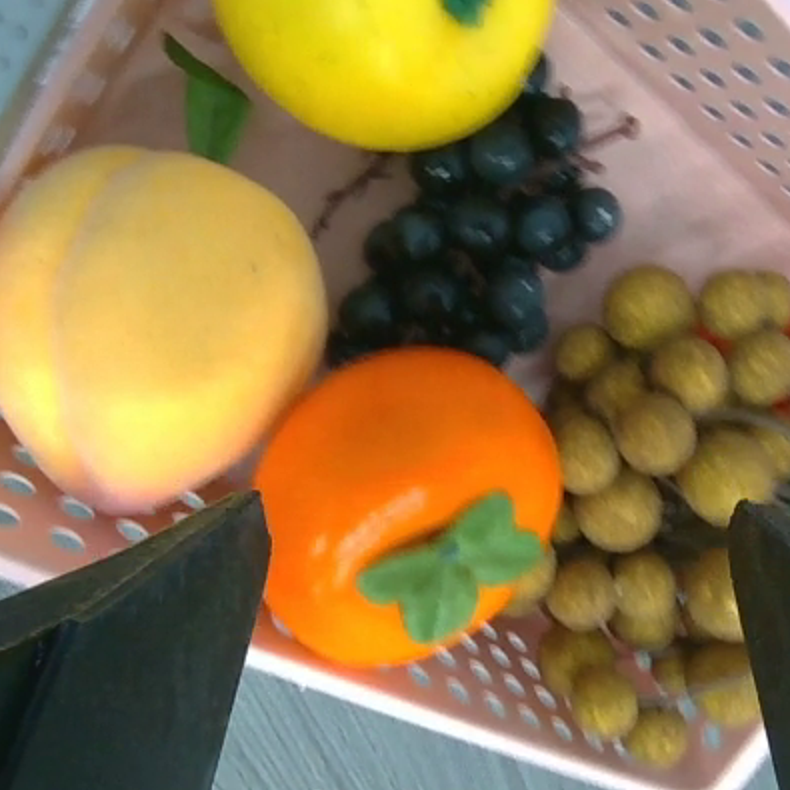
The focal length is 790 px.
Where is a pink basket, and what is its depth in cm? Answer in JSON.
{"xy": [769, 161], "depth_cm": 26.0}
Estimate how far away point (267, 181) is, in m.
0.234
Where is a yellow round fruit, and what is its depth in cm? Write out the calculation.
Position in the image: (395, 45)
Opposite edges: (229, 46), (541, 46)
Apparent span = 541 - 229 = 312 px
True span: about 7.2 cm
Depth = focal length * true span / apparent span = 790 * 7.2 / 312 = 18.2 cm
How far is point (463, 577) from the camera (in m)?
0.195
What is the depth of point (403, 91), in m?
0.174
